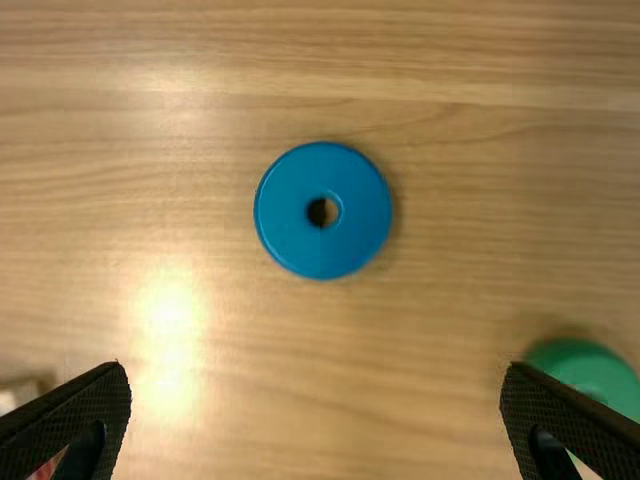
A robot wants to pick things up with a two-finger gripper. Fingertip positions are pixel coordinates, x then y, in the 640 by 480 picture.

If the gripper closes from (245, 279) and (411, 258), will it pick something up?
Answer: No

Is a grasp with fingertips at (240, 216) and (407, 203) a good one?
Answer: Yes

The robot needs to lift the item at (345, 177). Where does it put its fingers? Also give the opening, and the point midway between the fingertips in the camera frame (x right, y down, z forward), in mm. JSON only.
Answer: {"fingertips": [[264, 273], [384, 149]], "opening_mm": 89, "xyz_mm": [5, -15, 202]}

